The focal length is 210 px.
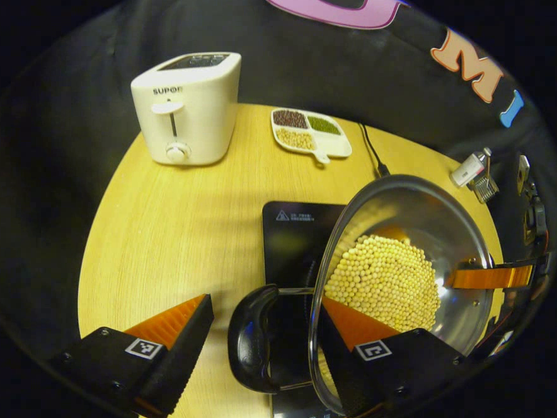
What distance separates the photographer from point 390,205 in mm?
183

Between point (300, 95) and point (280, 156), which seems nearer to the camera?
point (280, 156)

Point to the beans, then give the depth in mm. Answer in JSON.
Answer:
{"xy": [382, 282], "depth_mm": 182}

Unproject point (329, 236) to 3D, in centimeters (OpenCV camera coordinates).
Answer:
(5.4, 3.2, 20.5)

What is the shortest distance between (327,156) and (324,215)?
0.572 feet

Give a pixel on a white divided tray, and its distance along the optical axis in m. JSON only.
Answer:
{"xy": [310, 130], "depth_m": 0.372}

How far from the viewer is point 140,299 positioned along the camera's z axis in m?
0.161

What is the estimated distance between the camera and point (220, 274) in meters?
0.202

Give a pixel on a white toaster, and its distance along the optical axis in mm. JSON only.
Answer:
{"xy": [187, 108], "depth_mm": 181}

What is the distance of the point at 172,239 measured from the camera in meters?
0.208

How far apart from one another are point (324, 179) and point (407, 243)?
170 millimetres

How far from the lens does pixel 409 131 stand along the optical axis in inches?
18.96

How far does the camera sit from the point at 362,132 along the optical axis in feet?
1.467

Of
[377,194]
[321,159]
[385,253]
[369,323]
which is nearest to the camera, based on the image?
[369,323]

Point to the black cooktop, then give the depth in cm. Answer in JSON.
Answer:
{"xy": [294, 232], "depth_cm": 20.3}

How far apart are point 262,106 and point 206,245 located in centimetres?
37.5

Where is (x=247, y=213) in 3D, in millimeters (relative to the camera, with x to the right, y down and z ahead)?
(-39, 6, 251)

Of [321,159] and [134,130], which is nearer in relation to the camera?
[321,159]

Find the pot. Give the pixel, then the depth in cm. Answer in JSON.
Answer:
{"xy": [414, 212], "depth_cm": 19.5}

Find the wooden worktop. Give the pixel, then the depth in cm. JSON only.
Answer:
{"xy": [174, 232], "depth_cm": 21.4}

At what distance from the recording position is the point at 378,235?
0.688 feet

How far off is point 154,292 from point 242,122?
0.356 meters

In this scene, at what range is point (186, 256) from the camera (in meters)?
0.203
